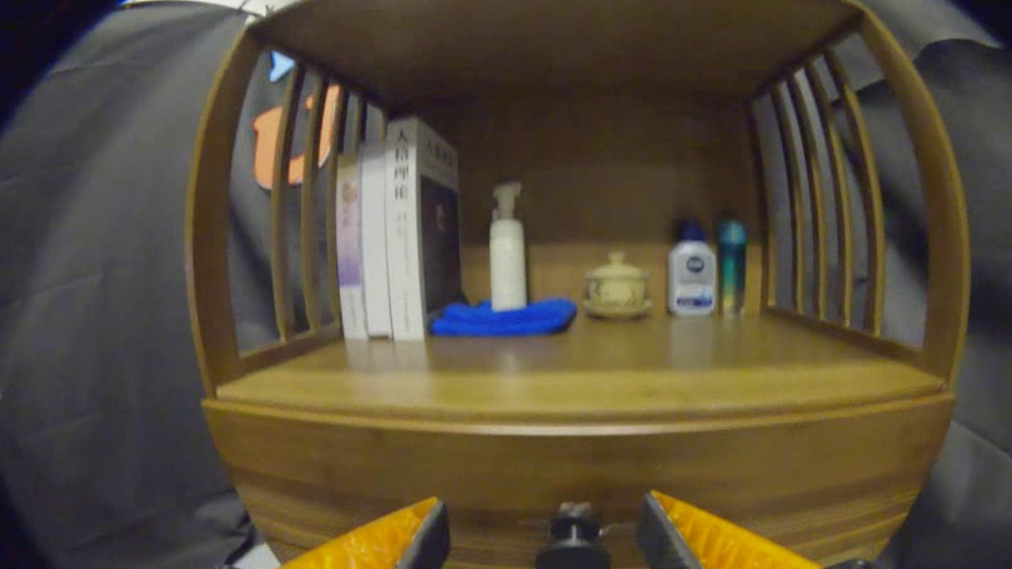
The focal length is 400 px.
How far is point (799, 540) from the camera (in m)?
0.189
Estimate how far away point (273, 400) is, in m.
0.209
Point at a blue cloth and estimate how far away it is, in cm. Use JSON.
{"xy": [547, 315], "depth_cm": 40.9}
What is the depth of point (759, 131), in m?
0.412
